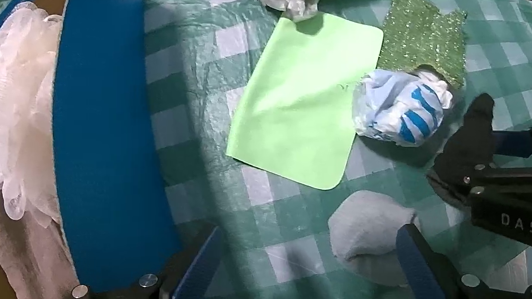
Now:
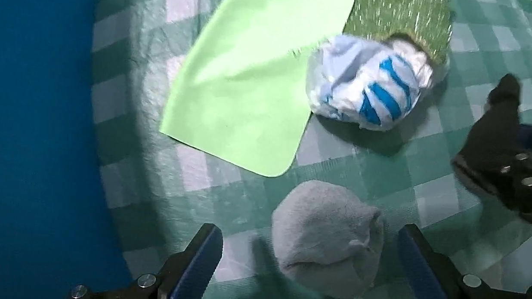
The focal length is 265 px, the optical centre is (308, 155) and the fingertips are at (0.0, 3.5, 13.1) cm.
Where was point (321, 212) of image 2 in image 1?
[372, 213]
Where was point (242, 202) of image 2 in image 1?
[302, 212]
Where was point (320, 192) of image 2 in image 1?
[370, 198]
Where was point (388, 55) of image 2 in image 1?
[416, 85]
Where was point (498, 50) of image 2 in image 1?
[508, 66]
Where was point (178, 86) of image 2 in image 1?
[240, 116]
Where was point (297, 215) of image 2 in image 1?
[353, 218]
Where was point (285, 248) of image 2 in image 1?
[345, 244]
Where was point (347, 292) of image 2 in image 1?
[396, 281]
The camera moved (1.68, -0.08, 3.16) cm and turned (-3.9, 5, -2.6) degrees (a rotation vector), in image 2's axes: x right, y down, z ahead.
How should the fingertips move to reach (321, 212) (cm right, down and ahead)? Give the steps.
Same point in image 1: (372, 213)
Lens distortion: too large to triangulate
Depth ~ 12.0 cm
Right of the camera = (x - centre x) * depth / focal length = (321 - 308) * 12.0 / 265 = 0.6 cm
Down from the camera = (y - centre y) * depth / focal length = (212 - 155) * 12.0 / 265 = 2.6 cm
From the fingertips = (right, down, depth) - fingertips = (0.6, 2.6, 12.0) - (0.0, 3.5, 13.1) = (0.6, -0.9, -1.1) cm
Would the fingertips close on that exact spot? maybe
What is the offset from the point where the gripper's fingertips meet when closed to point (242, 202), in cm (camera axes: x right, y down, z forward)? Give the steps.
Same point in image 1: (302, 212)
Lens distortion: small
Without the rotation = (302, 212) rotated by (3.9, -5, 2.6) degrees = (277, 193)
Shift in x = 277 - 242 = 35 px
Pixels from centre = 277 - 308 = -31 px
Depth = (focal length * move right - pixels from centre * move ahead) / shift = (265 * 1.68 - (-31) * 3.16) / 35 = (445.2 - (-97.96)) / 35 = 543.16 / 35 = 15.5 cm
Right of the camera = (x - centre x) * depth / focal length = (242 - 308) * 15.5 / 265 = -3.9 cm
Down from the camera = (y - centre y) * depth / focal length = (202 - 155) * 15.5 / 265 = 2.7 cm
From the fingertips = (right, down, depth) - fingertips = (-3.9, 2.7, 15.5) - (0.0, 3.5, 13.1) = (-3.9, -0.8, 2.4) cm
Would the fingertips close on that exact spot? no
